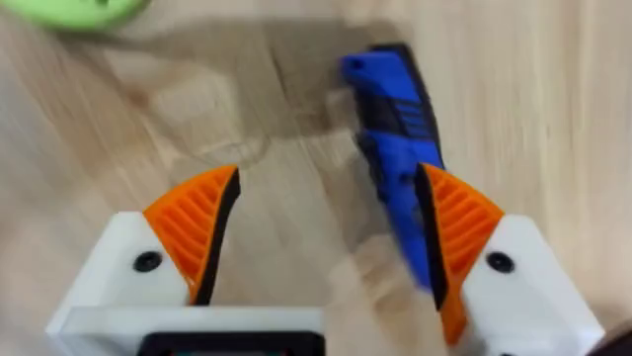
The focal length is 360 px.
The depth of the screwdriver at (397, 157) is 0.24 meters.
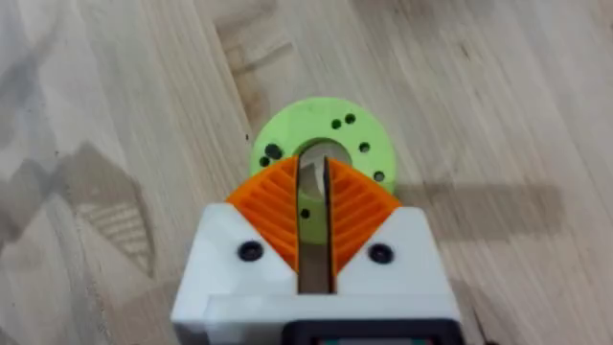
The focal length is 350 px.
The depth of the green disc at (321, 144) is 0.22 meters.
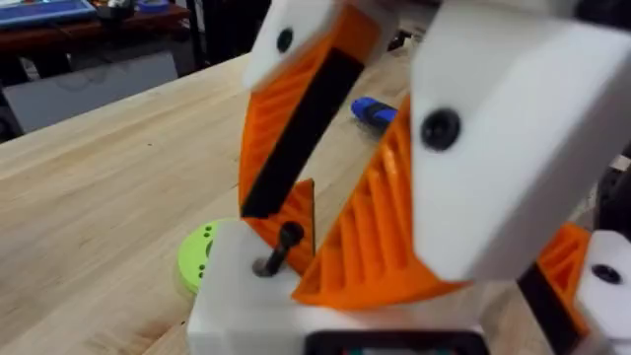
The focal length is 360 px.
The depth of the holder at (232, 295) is 0.11 meters.
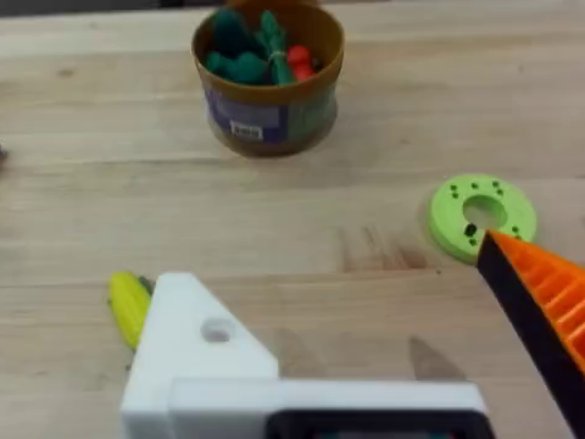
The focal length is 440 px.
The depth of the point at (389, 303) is 0.37 meters.
